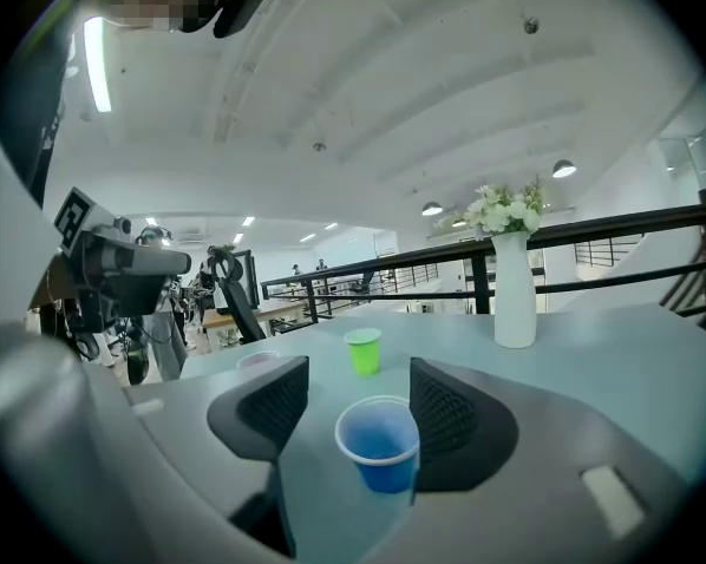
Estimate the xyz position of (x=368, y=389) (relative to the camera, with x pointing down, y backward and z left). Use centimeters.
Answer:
(19.4, -29.3, -2.8)

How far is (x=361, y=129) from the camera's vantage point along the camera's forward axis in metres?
2.73

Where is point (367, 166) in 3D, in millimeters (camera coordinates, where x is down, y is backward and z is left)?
(-2944, -4050, -366)

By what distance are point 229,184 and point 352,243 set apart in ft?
13.57

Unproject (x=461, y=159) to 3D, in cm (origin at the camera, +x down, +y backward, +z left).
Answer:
(-302.4, -344.9, -267.7)

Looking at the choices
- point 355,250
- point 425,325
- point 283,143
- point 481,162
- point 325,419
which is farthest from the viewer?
point 355,250

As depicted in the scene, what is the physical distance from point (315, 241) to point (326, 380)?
5691 mm

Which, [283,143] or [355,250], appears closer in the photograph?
[283,143]

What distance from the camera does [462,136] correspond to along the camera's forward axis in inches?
109.01

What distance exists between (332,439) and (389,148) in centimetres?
457.6

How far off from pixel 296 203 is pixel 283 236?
2245mm

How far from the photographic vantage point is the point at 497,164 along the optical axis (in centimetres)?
326.1

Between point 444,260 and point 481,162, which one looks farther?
point 481,162

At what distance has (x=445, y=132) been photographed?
275.8 centimetres

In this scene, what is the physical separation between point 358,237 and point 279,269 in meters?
2.79

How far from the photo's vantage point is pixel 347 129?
8.850ft

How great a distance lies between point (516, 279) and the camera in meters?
0.29

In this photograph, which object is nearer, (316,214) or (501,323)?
(501,323)

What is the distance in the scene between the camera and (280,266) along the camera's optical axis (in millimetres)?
5327

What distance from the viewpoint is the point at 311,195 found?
343.1cm

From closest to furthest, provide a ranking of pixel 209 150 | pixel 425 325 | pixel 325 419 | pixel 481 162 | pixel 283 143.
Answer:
pixel 325 419 < pixel 425 325 < pixel 209 150 < pixel 283 143 < pixel 481 162

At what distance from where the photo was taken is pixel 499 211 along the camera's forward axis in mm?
265

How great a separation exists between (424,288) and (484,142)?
4746 millimetres
